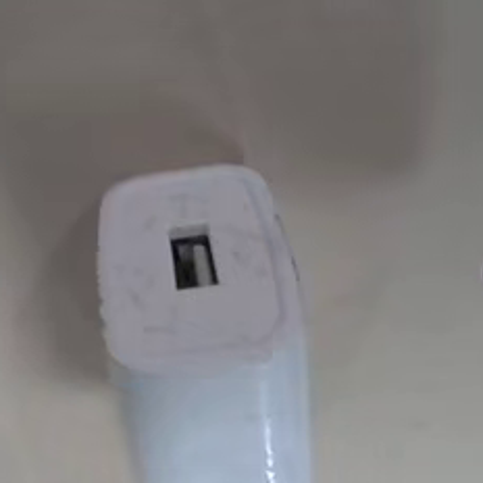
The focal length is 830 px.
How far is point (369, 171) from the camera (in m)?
0.108
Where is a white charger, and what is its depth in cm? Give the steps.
Pixel: (207, 379)
Edge pixels: (124, 397), (308, 372)
Apparent size = √((308 - 124)² + (397 - 372)²) = 186 px
Actual size ≈ 2.0 cm
Depth = focal length · actual size / apparent size = 830 · 2.0 / 186 = 8.9 cm
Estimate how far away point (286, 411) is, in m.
0.088
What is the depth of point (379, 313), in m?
0.117
